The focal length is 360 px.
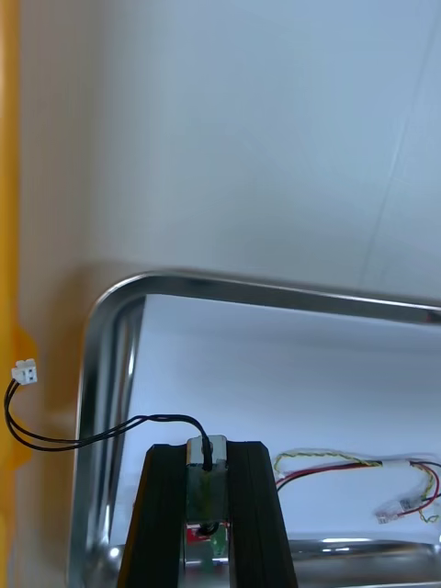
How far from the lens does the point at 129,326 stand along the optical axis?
0.696 feet

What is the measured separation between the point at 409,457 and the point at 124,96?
0.34 meters

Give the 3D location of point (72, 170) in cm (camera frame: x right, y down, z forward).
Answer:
(-7.3, -6.0, 18.9)

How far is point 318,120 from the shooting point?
0.20 metres

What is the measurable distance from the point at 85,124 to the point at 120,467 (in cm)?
21.9

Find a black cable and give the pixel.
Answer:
[111,432]

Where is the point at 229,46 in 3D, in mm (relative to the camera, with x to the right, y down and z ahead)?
(9, -121, 182)

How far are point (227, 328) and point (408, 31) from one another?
19.4 centimetres

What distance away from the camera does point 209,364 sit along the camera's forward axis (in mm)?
236

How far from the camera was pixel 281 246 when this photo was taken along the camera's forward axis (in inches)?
8.63

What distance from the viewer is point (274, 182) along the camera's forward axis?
8.12 inches

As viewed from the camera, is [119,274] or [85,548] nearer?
[119,274]

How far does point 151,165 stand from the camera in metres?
0.19

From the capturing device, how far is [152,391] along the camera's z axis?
23.5cm

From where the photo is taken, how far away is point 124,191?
19.6 cm

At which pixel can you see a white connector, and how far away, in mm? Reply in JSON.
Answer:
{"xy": [25, 372], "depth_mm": 215}

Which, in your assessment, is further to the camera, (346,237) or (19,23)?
(346,237)

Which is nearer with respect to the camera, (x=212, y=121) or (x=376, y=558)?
(x=212, y=121)

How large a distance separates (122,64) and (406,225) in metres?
0.19
